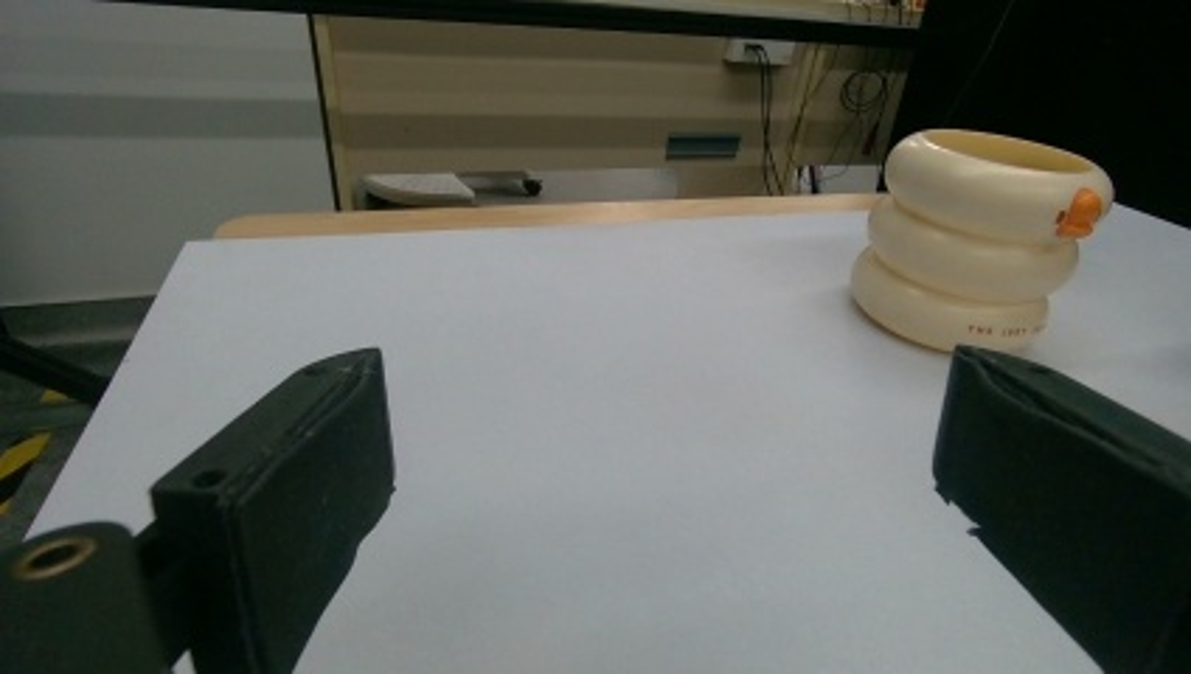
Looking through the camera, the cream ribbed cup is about 29.5 centimeters away.
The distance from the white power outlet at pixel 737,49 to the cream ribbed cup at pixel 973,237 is 132.6 centimeters.
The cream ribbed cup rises 9.9 centimeters from the tabletop.
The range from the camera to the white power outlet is 144.8 centimeters.
